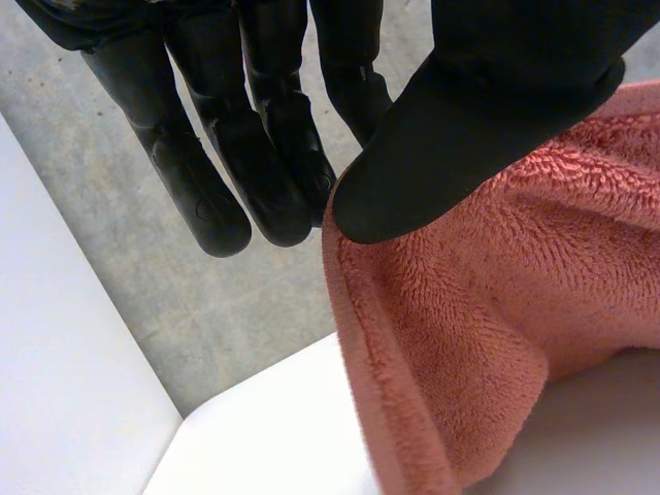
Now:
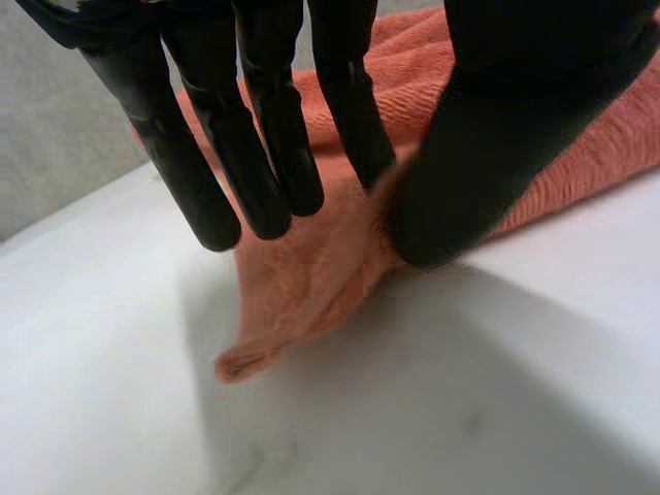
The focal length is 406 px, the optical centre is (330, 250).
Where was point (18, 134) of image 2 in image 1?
[216, 323]
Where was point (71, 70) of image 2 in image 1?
[261, 273]
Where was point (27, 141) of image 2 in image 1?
[221, 328]
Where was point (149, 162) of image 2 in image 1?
[311, 345]
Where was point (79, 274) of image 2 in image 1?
out of view
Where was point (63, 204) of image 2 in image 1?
[239, 380]
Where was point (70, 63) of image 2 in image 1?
[261, 268]
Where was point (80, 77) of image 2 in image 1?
[266, 278]
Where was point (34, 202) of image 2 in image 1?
[218, 377]
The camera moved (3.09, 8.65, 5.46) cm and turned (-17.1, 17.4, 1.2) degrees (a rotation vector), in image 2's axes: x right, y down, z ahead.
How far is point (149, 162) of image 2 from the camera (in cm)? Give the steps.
In image 1: (311, 345)
Lens distortion: small
With the camera's turn undone = (311, 345) rotated by (17.1, -17.4, -1.2) degrees = (184, 225)
Shift in y = 225 - 162 = 63 px
Pixels from centre = 225 - 250 = -25 px
Depth = (focal length * move down - pixels from centre * move ahead) / shift = (406 * 8.65 - (-25) * 5.46) / 63 = (3511.9 - (-136.5)) / 63 = 3648.4 / 63 = 57.9 cm
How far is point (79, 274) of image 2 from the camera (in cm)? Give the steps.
In image 1: out of view, so can't triangulate
Estimated depth: about 27.1 cm
